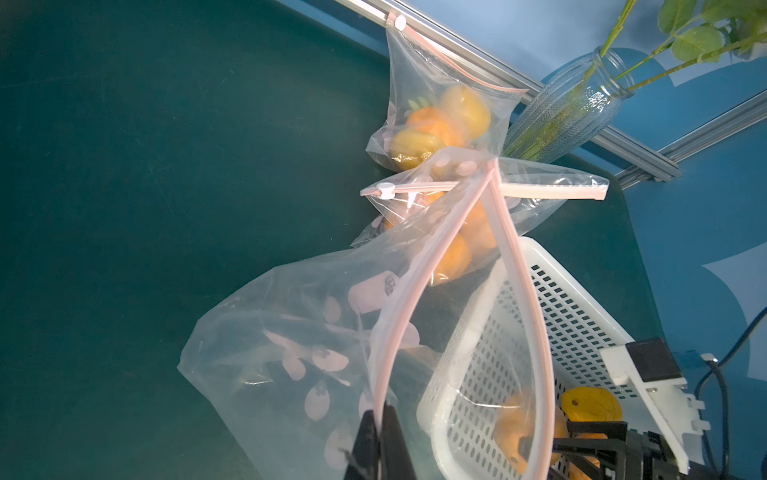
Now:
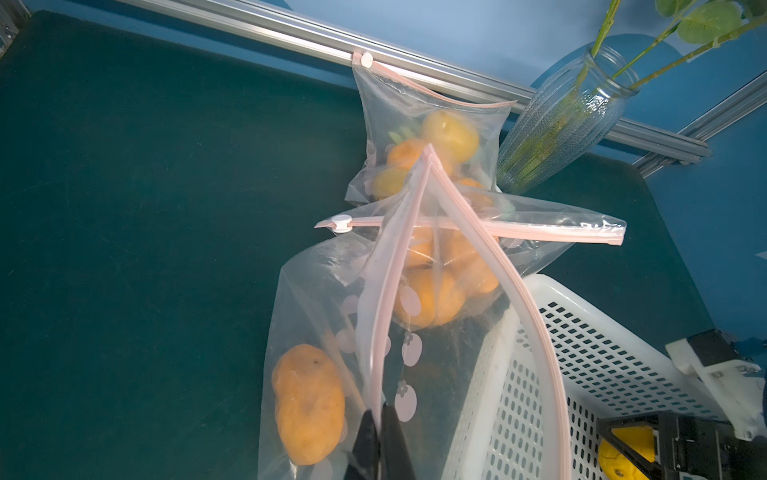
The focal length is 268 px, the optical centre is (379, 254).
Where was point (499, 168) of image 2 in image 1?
[504, 150]
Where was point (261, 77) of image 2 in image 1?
[293, 20]
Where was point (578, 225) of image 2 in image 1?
[572, 184]
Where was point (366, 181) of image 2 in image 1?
[387, 138]
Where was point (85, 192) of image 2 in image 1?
[119, 93]
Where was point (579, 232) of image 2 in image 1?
[573, 189]
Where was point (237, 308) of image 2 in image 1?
[260, 228]
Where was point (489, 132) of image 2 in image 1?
[502, 112]
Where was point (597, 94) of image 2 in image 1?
[599, 91]
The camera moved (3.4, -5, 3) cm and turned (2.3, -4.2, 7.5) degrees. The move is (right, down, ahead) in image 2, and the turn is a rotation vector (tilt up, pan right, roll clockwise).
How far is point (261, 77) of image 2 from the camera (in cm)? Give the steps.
In image 1: (293, 20)
Lens distortion: small, but non-square pixels can throw off triangulation
Depth ≈ 38.9 cm
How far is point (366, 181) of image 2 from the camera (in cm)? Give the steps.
In image 1: (387, 138)
Lens distortion: small, but non-square pixels can throw off triangulation
Depth ≈ 34.6 cm
